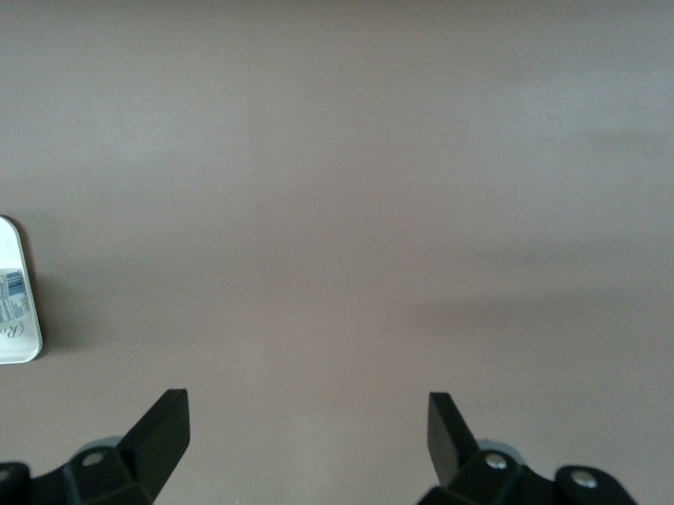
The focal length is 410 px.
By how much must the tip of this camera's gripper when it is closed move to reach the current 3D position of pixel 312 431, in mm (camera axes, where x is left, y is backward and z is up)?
(31, -463, -215)

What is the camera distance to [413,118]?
53.2 centimetres

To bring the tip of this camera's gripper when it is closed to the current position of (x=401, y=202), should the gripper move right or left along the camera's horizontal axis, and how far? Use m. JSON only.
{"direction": "right", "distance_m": 0.095}

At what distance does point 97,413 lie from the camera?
62.6 centimetres

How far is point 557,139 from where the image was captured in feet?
1.753

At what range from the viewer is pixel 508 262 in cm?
56.8

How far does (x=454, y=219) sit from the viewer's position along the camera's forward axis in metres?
0.558

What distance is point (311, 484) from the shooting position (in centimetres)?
64.6

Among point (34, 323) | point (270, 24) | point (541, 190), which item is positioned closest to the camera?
point (270, 24)

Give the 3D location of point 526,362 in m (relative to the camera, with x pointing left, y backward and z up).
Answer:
(-0.275, -0.598, -0.160)

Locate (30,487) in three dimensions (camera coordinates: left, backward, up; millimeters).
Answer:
(77, -101, -58)

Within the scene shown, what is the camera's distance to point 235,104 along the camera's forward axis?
0.532m

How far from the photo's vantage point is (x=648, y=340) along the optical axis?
0.587 metres

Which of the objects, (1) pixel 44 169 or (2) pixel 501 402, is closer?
(1) pixel 44 169

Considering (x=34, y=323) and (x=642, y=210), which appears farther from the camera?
(x=34, y=323)

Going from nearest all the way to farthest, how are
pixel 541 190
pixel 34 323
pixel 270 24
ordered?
pixel 270 24 < pixel 541 190 < pixel 34 323

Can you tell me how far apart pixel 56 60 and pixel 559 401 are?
2.787ft

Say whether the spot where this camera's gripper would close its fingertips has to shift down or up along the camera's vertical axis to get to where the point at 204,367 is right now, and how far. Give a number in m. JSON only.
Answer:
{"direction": "down", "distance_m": 0.110}

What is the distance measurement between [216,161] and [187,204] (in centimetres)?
7.2

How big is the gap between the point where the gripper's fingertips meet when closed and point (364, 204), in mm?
414

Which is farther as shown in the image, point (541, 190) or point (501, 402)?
point (501, 402)

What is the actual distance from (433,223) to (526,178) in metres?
0.137

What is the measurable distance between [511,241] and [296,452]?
1.491ft

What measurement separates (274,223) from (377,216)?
5.60 inches

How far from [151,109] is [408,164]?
348 mm

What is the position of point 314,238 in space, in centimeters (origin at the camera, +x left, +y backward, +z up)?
(3.5, -56.6, 2.2)

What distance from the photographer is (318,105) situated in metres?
0.531
